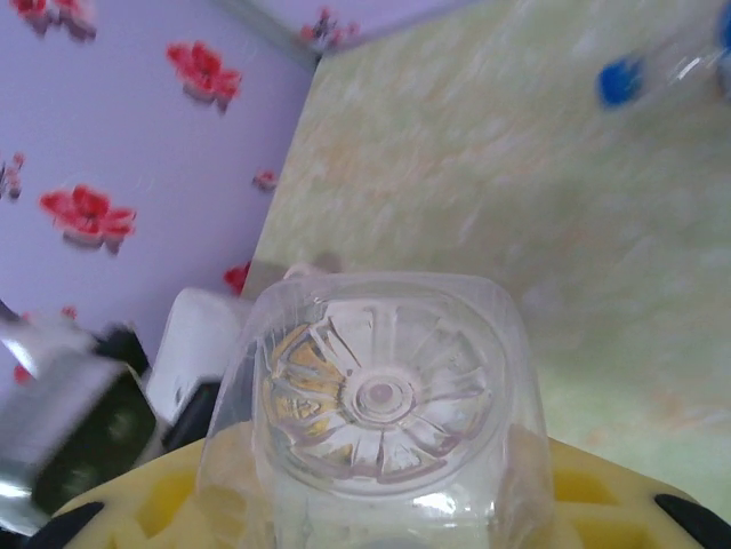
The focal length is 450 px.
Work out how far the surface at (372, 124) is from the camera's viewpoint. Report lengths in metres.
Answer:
0.563 m.
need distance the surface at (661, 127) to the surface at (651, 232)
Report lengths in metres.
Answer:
0.078 m.
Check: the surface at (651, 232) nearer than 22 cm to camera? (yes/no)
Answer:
No.
